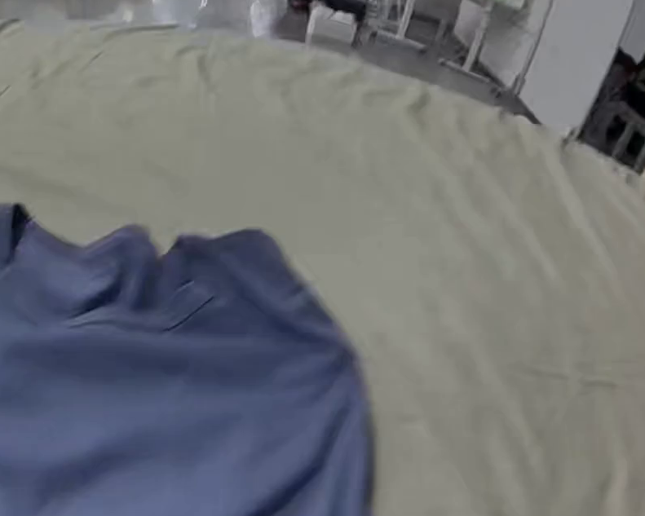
- the surface at (339, 132) depth from viewpoint (mm): 604
- 3D dist the surface at (339, 132) to the surface at (436, 178) (mm): 134
- the surface at (236, 280)–the surface at (308, 359) distance (mm): 75
- camera-to-surface at (236, 280) distance (mm): 319
- foreground pick, the surface at (238, 68) vs the surface at (82, 121): surface at (82, 121)
